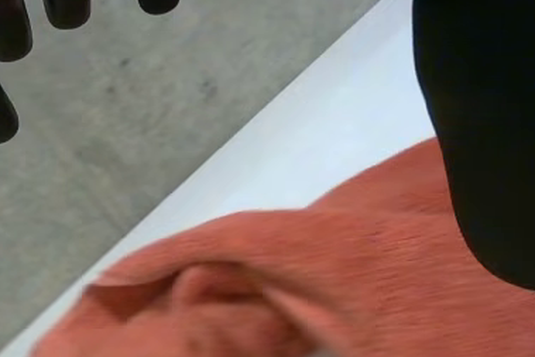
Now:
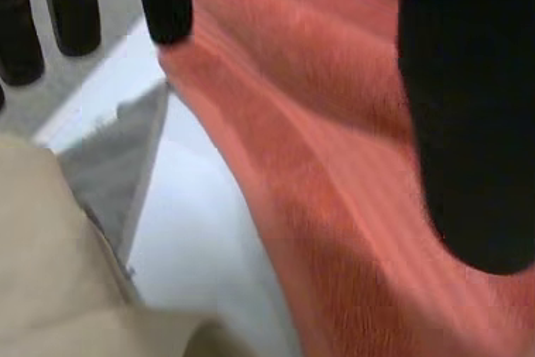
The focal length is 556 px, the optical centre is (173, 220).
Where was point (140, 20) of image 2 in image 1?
[0, 353]
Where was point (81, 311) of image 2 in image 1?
out of view
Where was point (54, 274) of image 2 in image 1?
out of view
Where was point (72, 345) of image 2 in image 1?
out of view
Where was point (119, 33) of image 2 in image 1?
out of view
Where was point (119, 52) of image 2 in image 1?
out of view
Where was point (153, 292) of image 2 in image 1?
out of view
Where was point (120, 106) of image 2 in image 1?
out of view
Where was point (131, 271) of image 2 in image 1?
out of view
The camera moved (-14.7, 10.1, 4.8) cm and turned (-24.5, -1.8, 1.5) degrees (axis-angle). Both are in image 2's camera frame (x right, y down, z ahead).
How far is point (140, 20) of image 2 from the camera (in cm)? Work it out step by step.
Same point in image 1: (0, 353)
Lens distortion: small
Corrected for the turn = (0, 353) rotated by (24.5, 1.8, -1.5) degrees = (21, 116)
Parallax in x = 21 - 140 = -119 px
Pixels from centre = 21 - 173 = -152 px
Depth = (focal length · move right - pixels from centre · move ahead) / parallax = (556 · (-14.7) - (-152) · 4.8) / (-119) = (-8173.2 - (-729.6)) / (-119) = -7443.6 / (-119) = 62.6 cm
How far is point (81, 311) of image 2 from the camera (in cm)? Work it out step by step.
Same point in image 1: out of view, so can't triangulate
Depth ≈ 24.9 cm
